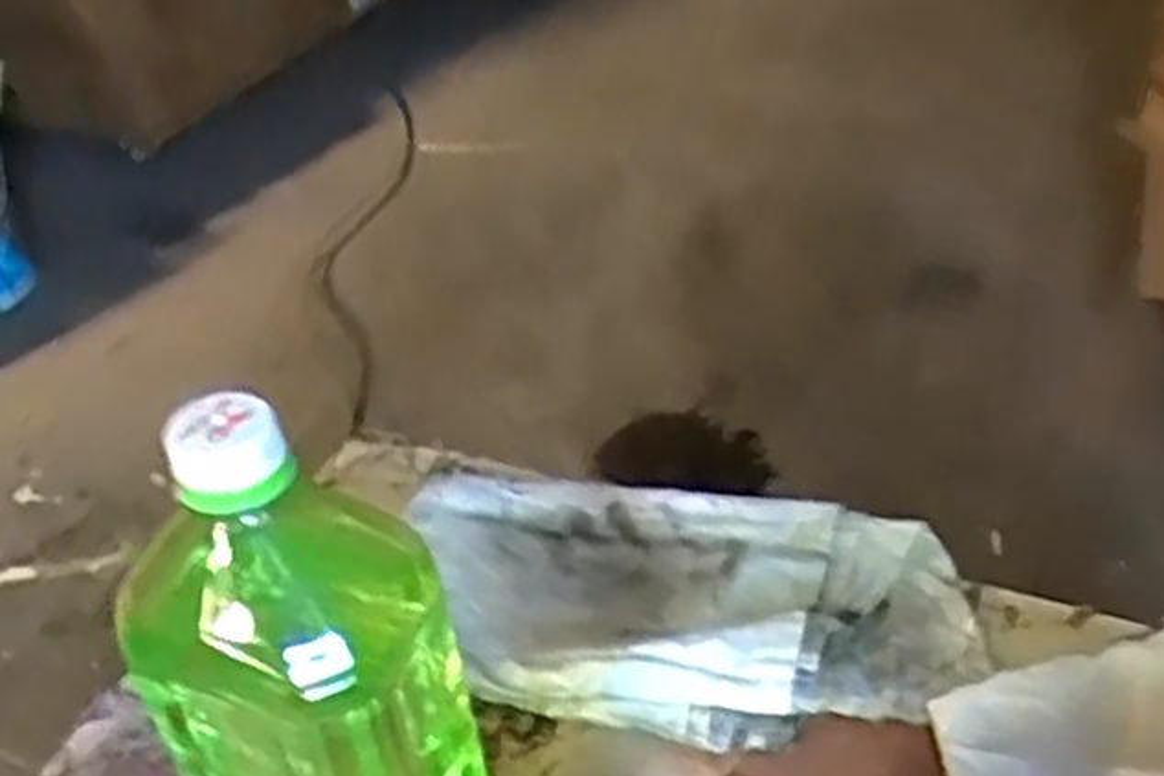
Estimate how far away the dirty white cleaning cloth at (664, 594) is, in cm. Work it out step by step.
Edge pixels: (445, 594), (984, 640)
Real size ≈ 24.1 cm
Apparent size = √((984 − 445)² + (640 − 594)²) = 541 px
Focal length ≈ 1280 px
Depth = focal length × real size / apparent size = 1280 × 24.1 / 541 = 57.0 cm
